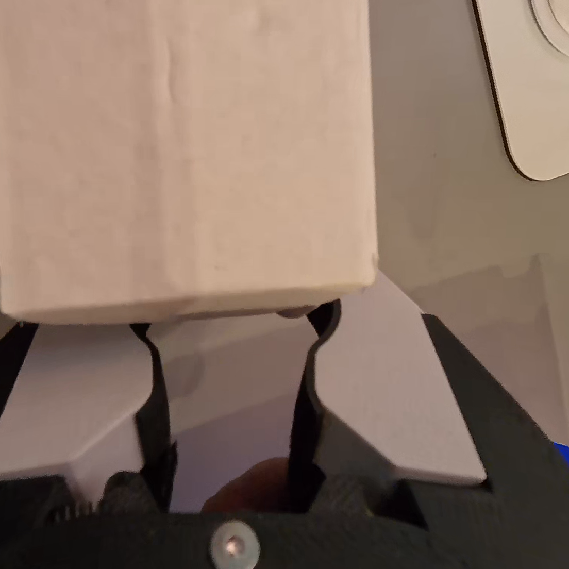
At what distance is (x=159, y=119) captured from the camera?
0.053 meters

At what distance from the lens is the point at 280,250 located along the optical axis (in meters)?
0.060

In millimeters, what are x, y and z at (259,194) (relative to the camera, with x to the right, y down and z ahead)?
(-4, -13, 58)

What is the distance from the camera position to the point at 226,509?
0.213m

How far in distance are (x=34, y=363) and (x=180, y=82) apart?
58 mm

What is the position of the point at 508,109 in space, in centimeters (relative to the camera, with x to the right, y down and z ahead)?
(14.0, -11.4, 28.2)

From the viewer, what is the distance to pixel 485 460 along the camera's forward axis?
0.070 metres

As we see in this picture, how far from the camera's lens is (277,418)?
8.86 inches

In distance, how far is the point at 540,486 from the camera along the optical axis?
6.7cm

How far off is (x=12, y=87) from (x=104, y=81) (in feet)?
0.039

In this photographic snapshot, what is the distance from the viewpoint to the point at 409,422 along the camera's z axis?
7.3 centimetres

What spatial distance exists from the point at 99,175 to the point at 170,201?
0.033ft

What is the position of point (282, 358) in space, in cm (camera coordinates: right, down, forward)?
(-0.4, 3.8, 22.4)

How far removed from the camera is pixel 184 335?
20.0cm

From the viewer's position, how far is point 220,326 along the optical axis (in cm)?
20.8
